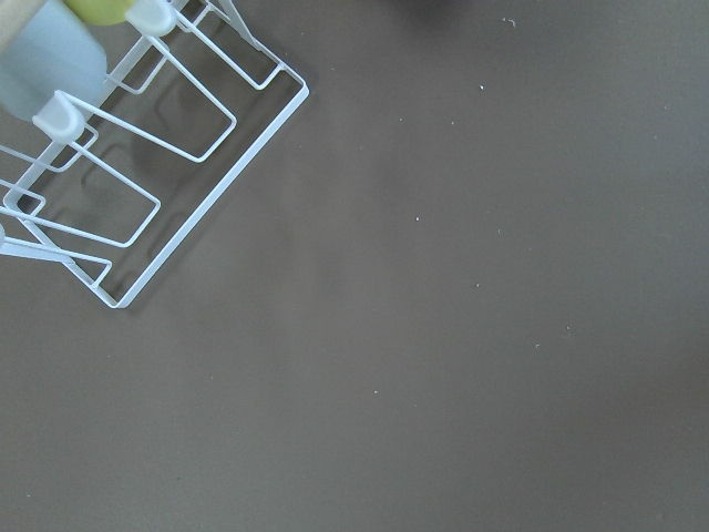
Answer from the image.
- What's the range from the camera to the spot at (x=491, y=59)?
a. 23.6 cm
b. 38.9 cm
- b
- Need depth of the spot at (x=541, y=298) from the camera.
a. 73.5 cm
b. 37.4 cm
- b
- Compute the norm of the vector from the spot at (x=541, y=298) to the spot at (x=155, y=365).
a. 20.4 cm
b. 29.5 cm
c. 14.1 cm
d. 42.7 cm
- b
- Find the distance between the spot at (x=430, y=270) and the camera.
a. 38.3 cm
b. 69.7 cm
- a
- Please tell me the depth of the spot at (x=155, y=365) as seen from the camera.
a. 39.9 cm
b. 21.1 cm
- a
